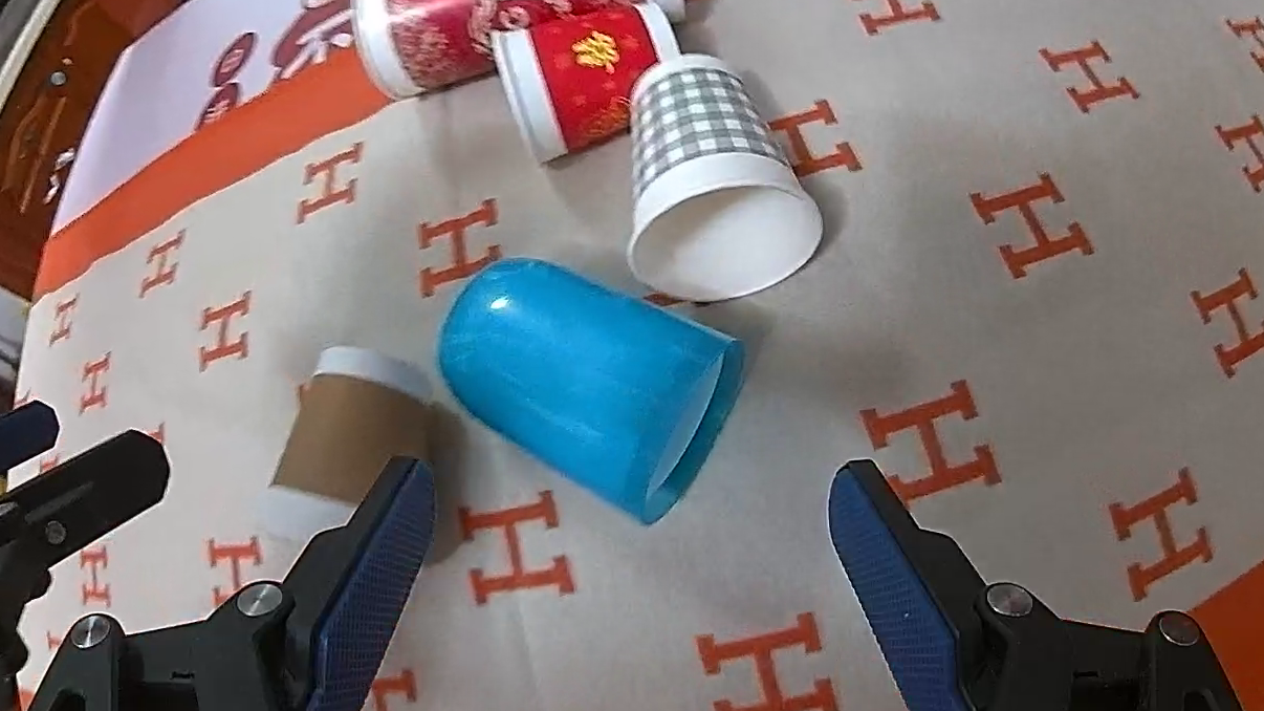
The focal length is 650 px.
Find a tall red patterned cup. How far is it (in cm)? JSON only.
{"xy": [430, 16], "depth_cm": 30.3}
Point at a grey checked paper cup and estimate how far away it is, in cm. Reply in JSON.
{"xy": [720, 181], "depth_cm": 21.5}
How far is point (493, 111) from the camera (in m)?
0.35
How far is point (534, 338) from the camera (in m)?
0.23
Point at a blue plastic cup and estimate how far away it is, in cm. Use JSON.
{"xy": [604, 385], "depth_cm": 21.2}
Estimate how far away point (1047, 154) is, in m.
0.26
